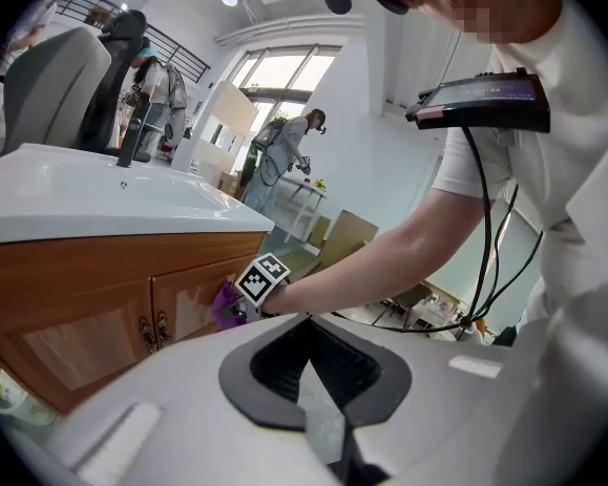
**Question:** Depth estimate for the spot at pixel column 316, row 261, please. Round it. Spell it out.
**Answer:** two hundred twenty-eight centimetres

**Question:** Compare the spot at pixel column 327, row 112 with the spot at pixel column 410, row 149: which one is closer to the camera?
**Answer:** the spot at pixel column 410, row 149

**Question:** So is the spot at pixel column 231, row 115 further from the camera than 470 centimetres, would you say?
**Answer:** no

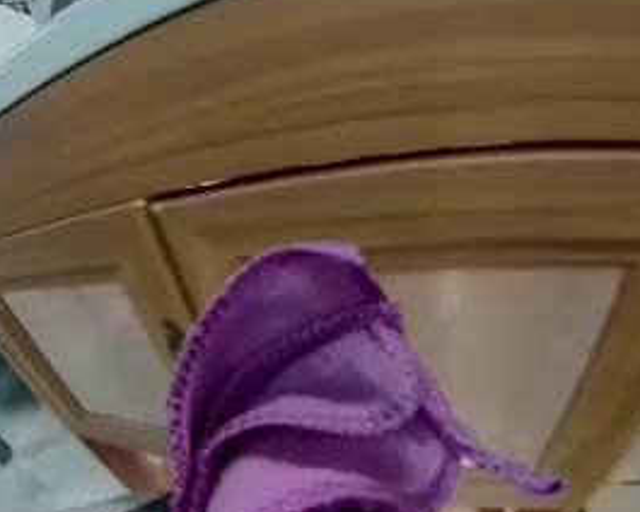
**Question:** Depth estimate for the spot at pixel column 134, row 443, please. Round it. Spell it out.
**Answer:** thirty-four centimetres

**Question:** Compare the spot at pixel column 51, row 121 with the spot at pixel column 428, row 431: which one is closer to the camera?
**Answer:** the spot at pixel column 428, row 431

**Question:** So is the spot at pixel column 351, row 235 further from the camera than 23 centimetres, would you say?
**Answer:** no

